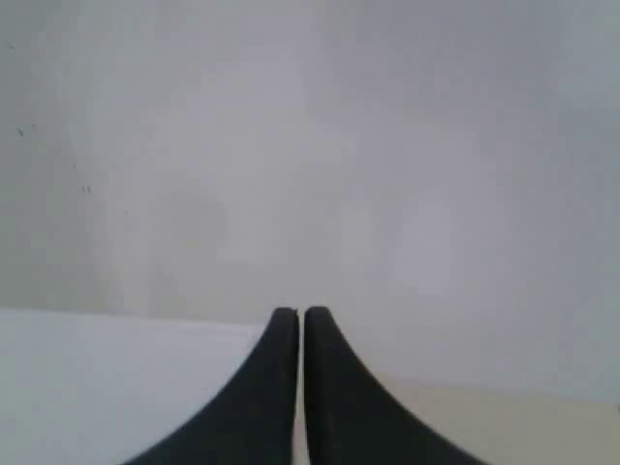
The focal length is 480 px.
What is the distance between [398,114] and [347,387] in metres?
0.41

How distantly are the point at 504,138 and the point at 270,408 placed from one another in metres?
0.44

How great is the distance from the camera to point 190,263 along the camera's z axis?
1.734 ft

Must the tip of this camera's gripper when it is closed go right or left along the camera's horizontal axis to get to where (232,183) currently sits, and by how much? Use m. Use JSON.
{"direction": "left", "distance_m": 0.078}

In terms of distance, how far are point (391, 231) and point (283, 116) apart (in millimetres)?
160

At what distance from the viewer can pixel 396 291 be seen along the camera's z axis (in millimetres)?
512

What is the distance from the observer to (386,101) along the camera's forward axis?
0.46m

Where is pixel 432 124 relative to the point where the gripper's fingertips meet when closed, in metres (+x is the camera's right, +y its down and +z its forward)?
(0.119, -0.116, 0.337)

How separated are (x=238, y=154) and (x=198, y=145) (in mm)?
43

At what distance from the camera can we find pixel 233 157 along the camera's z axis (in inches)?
19.20

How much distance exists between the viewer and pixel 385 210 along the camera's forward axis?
0.49m

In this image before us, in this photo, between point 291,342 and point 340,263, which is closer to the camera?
point 291,342

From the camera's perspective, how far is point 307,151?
0.48 metres

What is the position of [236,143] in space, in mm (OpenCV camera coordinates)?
(-73, -69, 483)

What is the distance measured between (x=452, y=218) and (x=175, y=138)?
293 mm

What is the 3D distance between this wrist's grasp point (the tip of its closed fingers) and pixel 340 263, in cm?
39.2

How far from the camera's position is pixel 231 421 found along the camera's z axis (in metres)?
0.07

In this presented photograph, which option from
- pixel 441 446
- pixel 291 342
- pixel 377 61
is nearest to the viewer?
pixel 441 446

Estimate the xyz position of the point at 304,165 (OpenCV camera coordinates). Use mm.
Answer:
(-4, -48, 483)

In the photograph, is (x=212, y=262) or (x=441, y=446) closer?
(x=441, y=446)

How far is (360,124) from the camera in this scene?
18.29 inches

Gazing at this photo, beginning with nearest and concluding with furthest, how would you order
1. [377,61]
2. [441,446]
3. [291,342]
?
[441,446]
[291,342]
[377,61]

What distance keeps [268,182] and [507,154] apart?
0.23 meters

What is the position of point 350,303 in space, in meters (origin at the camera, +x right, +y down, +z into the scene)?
(0.045, 0.100, 0.522)

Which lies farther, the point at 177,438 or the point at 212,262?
the point at 212,262

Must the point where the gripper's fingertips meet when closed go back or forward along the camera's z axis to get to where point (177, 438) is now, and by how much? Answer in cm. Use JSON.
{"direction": "back", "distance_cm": 5.6}

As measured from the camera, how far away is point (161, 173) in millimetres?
501
